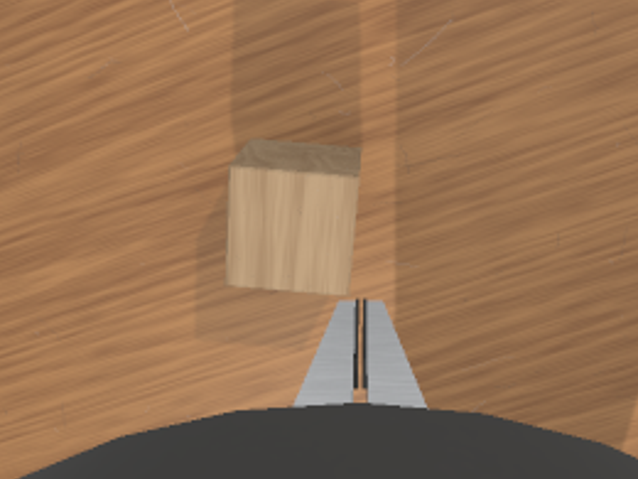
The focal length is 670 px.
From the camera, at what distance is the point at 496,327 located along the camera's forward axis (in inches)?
10.83

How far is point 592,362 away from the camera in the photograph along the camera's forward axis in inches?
10.92

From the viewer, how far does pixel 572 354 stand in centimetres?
27.7

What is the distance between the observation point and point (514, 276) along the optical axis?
0.874 feet

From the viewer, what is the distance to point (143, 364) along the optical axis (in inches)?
11.57

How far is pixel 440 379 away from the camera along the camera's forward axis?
0.937ft

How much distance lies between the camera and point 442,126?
0.25 meters

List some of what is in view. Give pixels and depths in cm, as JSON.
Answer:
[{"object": "cube", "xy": [293, 217], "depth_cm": 21.9}]

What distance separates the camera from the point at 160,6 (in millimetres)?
239
